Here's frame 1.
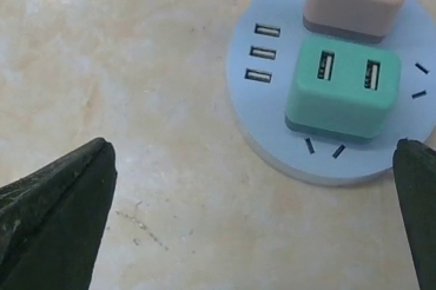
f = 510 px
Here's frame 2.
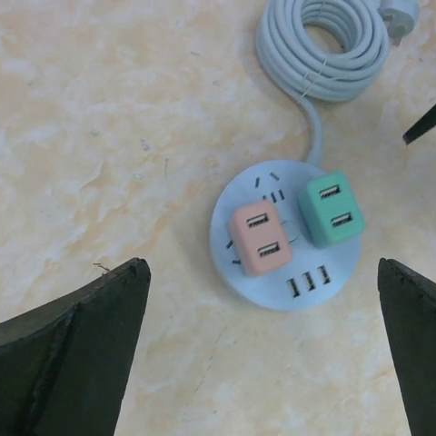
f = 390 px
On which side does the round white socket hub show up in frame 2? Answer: right
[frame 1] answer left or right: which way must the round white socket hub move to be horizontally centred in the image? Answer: left
